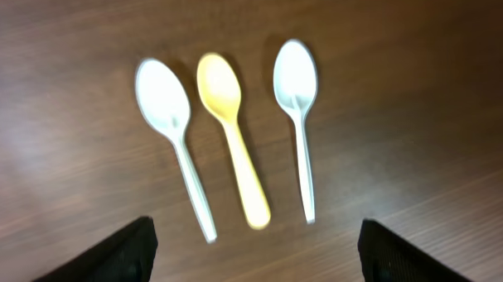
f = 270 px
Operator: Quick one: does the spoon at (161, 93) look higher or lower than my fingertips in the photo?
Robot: In the photo, the spoon at (161, 93) appears higher than the fingertips.
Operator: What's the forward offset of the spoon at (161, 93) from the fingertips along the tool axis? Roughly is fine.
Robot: Something like 14 cm.
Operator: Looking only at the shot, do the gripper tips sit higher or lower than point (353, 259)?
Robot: In the shot, the gripper tips appear higher than point (353, 259).
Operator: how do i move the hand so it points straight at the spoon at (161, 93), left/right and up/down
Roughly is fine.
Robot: Go 8 cm to the left and 1 cm up.
